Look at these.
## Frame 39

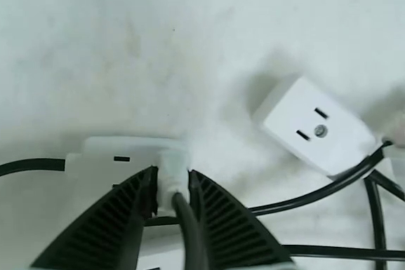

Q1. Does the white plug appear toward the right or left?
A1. Right.

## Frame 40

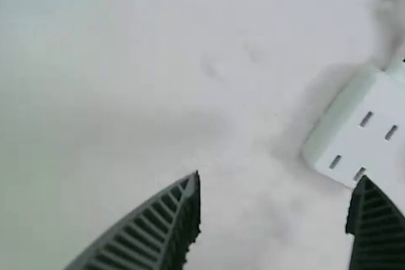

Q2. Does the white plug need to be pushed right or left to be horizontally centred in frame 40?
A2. Left.

